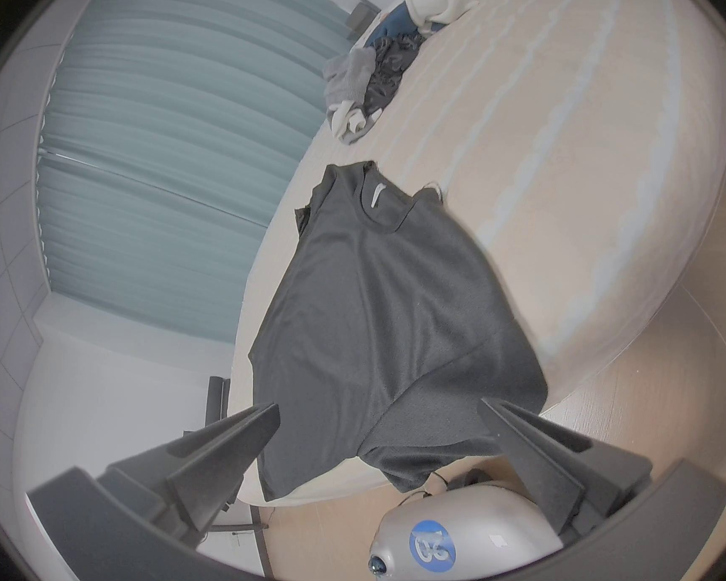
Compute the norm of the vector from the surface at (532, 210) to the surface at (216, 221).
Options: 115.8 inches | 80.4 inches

80.4 inches

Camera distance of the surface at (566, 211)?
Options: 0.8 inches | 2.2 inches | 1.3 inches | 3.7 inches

3.7 inches

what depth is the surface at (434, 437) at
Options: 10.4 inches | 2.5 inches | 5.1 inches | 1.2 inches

5.1 inches

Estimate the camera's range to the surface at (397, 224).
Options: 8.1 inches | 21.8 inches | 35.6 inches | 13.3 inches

8.1 inches

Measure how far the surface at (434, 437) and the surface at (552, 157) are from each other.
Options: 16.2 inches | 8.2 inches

8.2 inches

